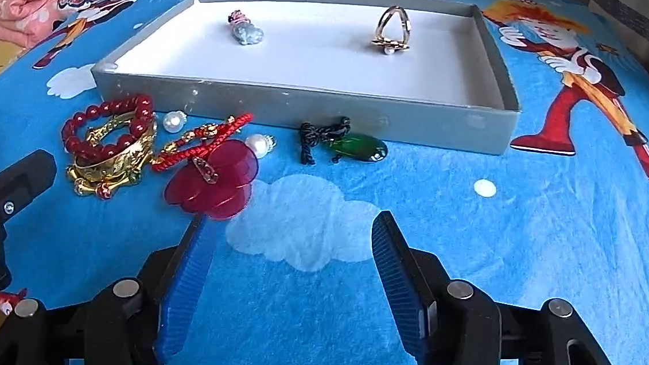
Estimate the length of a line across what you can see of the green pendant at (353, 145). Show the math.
True size ≈ 3.0 cm
Edge pixels: (334, 140), (386, 154)
Apparent size = √((386 − 334)² + (154 − 140)²) = 54 px
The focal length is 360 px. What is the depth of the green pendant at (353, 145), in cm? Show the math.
Depth = focal length × true size ÷ apparent size = 360 × 3.0 ÷ 54 = 20.0 cm
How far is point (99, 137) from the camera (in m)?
0.22
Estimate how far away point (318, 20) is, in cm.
32.3
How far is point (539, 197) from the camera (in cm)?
15.7
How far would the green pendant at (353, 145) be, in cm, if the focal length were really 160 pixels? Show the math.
Depth = focal length × true size ÷ apparent size = 160 × 3.0 ÷ 54 = 8.9 cm
